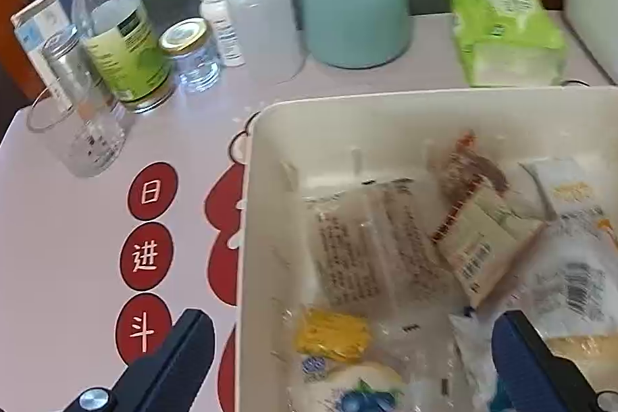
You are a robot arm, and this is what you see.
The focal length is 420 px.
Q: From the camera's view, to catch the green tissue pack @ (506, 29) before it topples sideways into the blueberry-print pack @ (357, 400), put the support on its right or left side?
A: Left
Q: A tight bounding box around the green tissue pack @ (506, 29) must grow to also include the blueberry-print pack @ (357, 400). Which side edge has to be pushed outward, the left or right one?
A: Left
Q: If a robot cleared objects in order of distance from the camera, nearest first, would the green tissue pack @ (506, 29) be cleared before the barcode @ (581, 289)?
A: No
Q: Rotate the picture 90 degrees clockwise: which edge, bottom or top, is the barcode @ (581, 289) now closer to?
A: Bottom
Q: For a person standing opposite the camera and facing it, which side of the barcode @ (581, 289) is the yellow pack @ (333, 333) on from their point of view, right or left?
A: Right
